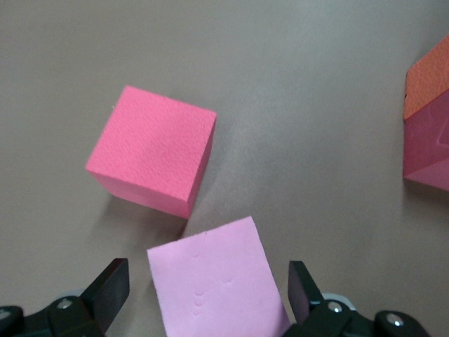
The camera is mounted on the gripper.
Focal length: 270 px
In the left-right direction, the loose pink block at x=217, y=284 is displaced from the claw by 0.006 metres to the right.
In camera coordinates, the loose pink block at x=217, y=284 has a depth of 0.139 metres.
